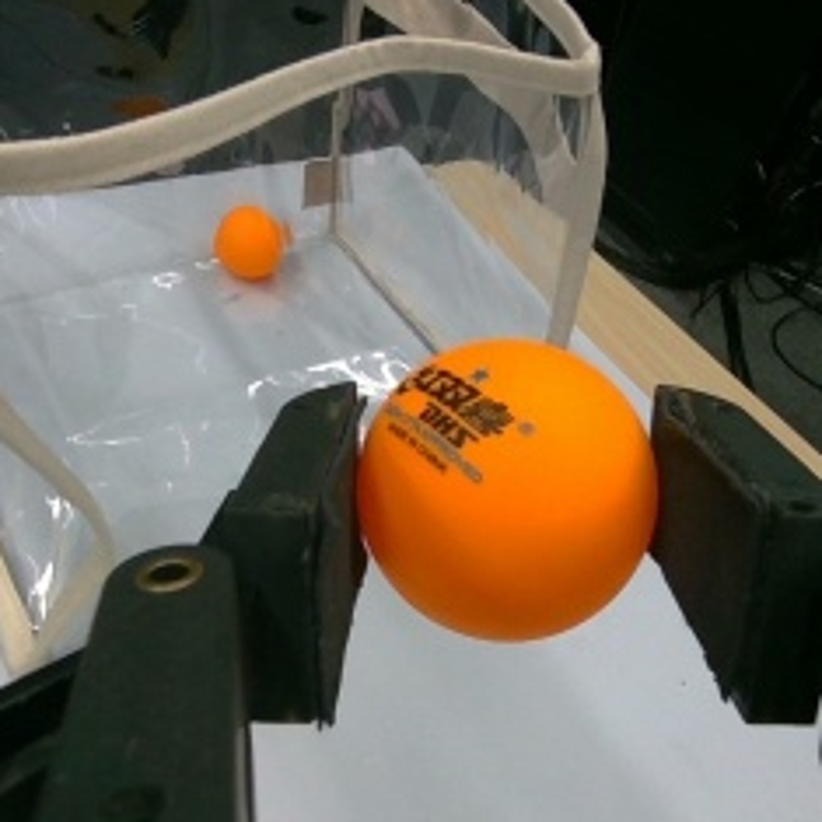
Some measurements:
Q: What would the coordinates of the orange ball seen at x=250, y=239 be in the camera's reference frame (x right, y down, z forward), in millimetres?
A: -106, -89, 417
